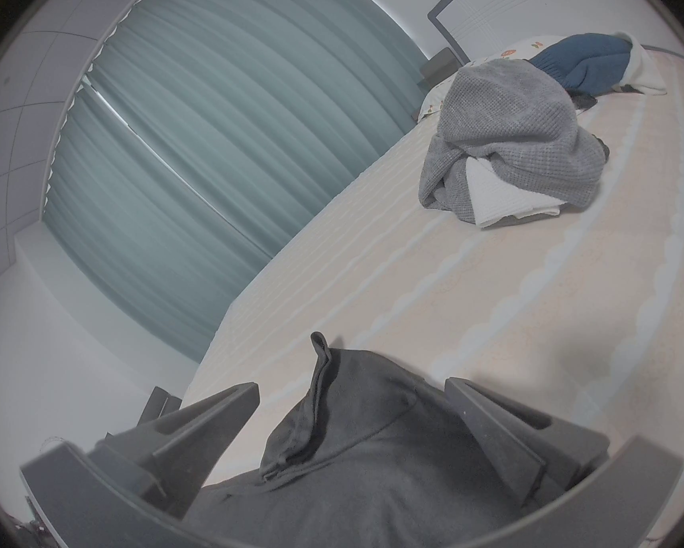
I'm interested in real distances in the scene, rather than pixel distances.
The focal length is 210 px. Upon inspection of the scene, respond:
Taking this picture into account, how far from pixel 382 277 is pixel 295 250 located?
0.56 metres

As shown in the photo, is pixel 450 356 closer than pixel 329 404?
Yes

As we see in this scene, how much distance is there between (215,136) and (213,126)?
0.07 m

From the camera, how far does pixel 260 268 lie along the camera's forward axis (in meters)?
1.45

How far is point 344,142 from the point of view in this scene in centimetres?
112.1

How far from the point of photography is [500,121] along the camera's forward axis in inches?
4.93

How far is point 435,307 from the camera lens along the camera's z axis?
0.528 ft

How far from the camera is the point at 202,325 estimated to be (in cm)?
166.4

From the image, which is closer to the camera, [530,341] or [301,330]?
[530,341]

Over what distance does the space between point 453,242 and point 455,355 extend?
11.9cm

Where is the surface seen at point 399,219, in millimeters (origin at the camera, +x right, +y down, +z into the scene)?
(91, -87, 317)

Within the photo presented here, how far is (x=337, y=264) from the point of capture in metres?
0.38

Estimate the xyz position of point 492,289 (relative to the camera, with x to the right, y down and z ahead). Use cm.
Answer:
(11.1, 1.1, 13.1)

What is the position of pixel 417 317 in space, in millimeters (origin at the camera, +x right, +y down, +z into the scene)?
(64, 37, 168)

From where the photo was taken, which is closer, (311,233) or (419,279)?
(419,279)

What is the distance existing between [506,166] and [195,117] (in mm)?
1582

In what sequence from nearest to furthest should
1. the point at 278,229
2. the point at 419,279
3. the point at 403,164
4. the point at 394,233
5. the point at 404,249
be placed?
the point at 419,279 < the point at 404,249 < the point at 394,233 < the point at 403,164 < the point at 278,229

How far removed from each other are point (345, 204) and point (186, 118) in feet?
4.14

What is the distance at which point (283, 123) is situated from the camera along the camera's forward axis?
1035 mm

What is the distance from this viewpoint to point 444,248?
0.20m

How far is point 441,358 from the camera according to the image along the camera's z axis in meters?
0.13

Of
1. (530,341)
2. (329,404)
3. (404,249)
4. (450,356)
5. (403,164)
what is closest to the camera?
(530,341)

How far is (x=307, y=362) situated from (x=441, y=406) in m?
0.17
